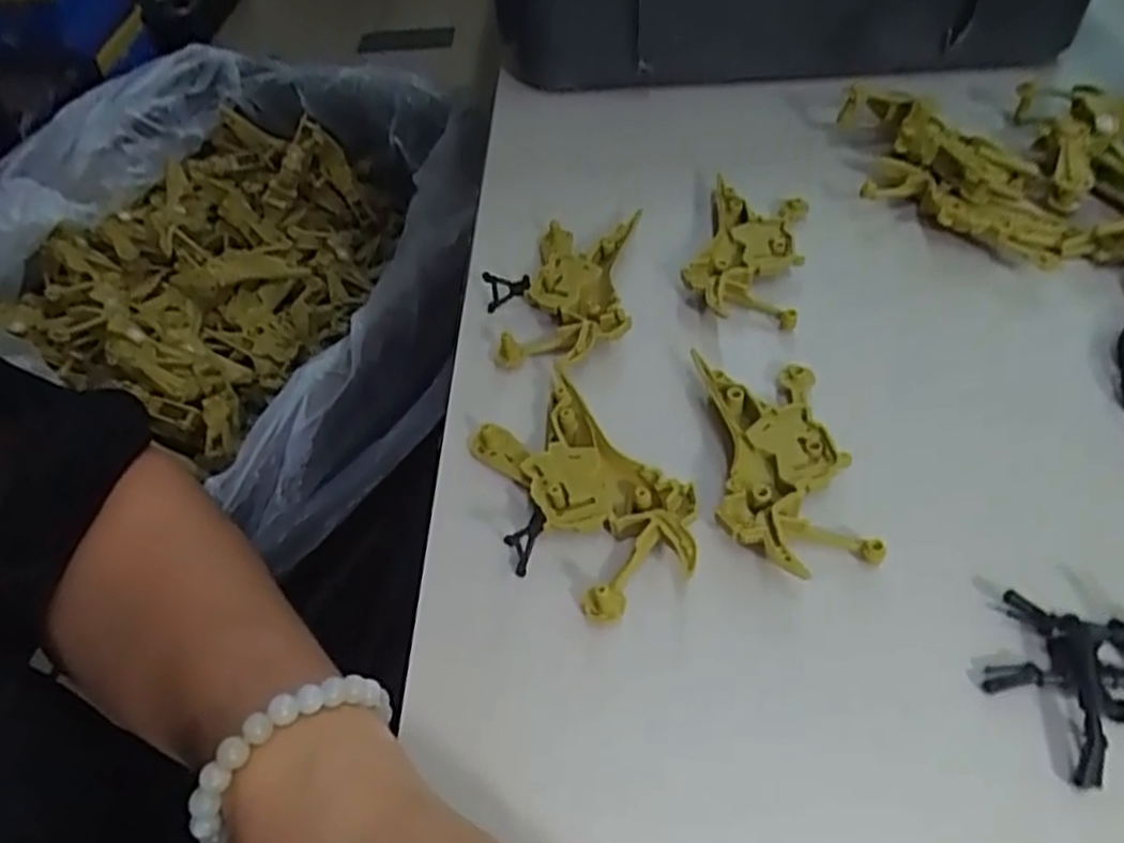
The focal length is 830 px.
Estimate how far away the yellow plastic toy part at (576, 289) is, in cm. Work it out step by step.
Edges: (562, 226), (563, 363)
Physical size ≈ 6.1 cm
Size in the image = sqrt((563 - 562)^2 + (363 - 226)^2) = 137 px
Distance = focal length * physical size / size in the image = 830 * 6.1 / 137 = 37.0 cm
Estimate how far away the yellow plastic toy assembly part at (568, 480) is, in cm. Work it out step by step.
Edges: (553, 376), (692, 574)
Physical size ≈ 8.7 cm
Size in the image = sqrt((692 - 553)^2 + (574 - 376)^2) = 242 px
Distance = focal length * physical size / size in the image = 830 * 8.7 / 242 = 29.8 cm
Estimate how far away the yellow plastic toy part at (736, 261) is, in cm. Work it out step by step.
Edges: (793, 197), (759, 312)
Physical size ≈ 5.5 cm
Size in the image = sqrt((793 - 759)^2 + (312 - 197)^2) = 120 px
Distance = focal length * physical size / size in the image = 830 * 5.5 / 120 = 38.0 cm
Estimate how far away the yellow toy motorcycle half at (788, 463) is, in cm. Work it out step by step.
Edges: (691, 350), (878, 564)
Physical size ≈ 10.3 cm
Size in the image = sqrt((878 - 691)^2 + (564 - 350)^2) = 284 px
Distance = focal length * physical size / size in the image = 830 * 10.3 / 284 = 30.1 cm
